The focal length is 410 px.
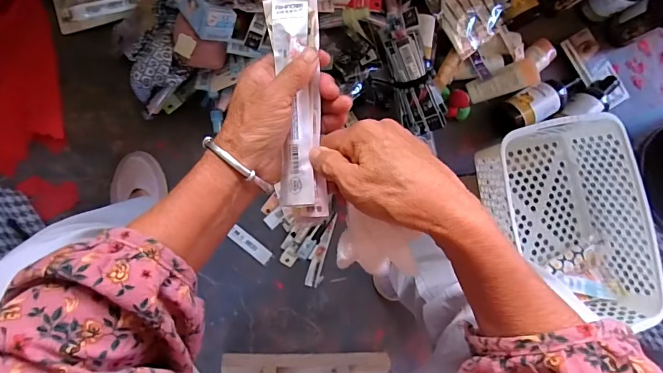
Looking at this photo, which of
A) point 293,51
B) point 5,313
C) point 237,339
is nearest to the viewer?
point 5,313

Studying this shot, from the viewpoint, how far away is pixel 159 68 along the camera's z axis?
0.611m

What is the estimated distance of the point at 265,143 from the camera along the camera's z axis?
0.281 meters

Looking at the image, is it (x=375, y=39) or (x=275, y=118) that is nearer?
(x=275, y=118)

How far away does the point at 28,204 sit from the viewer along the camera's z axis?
67.4 cm

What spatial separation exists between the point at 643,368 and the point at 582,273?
47.7cm

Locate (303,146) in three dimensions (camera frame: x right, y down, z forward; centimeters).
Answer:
(-2.2, -3.2, 31.2)

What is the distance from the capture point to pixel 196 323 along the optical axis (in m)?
0.280

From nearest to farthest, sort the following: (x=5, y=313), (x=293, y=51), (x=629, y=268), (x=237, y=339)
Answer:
(x=5, y=313), (x=293, y=51), (x=629, y=268), (x=237, y=339)

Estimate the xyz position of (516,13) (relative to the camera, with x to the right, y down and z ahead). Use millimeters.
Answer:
(347, -329, 774)

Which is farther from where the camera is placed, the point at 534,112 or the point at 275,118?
the point at 534,112

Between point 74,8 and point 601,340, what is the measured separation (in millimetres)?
883

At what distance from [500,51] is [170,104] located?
0.617 meters

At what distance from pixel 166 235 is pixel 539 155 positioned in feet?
1.997

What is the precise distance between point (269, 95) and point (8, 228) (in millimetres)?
556

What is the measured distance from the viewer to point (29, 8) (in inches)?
27.02

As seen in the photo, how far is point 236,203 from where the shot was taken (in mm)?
288

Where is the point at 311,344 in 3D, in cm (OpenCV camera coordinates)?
(-3.8, 28.1, 75.5)

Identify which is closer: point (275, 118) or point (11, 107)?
point (275, 118)

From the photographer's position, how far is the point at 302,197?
31.6 centimetres

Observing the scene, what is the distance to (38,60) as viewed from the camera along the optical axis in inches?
27.78

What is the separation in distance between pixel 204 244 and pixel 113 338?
0.077 metres

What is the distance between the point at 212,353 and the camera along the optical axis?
0.736 meters
